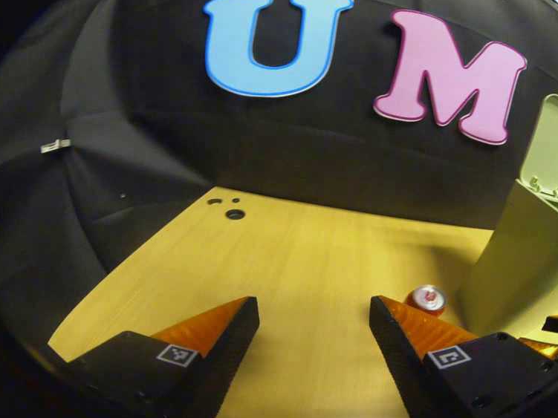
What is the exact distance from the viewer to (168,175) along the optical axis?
0.658 meters

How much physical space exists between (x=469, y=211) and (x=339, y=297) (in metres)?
0.419

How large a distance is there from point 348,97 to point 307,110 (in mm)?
96

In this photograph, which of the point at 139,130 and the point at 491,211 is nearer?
the point at 491,211

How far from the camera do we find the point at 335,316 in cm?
34.8

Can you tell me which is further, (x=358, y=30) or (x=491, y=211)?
(x=491, y=211)

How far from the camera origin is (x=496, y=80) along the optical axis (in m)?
0.274

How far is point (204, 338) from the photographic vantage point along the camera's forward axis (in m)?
0.100

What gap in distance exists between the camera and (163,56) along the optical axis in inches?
17.72

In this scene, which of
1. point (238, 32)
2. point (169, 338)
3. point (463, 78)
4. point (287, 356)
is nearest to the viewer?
point (169, 338)

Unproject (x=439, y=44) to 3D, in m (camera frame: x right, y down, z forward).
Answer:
(0.324, -0.395, 0.296)

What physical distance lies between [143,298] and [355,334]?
1.185 feet

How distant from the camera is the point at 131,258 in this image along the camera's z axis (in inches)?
16.66

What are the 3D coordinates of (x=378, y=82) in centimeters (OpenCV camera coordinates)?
(19.9, -29.9, 39.8)

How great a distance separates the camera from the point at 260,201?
0.675 m

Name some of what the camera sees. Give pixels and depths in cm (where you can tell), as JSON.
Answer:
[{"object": "can", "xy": [426, 298], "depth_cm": 24.7}, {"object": "bin", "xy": [527, 272]}]

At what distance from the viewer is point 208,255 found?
464 mm

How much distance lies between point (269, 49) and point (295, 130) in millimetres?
225
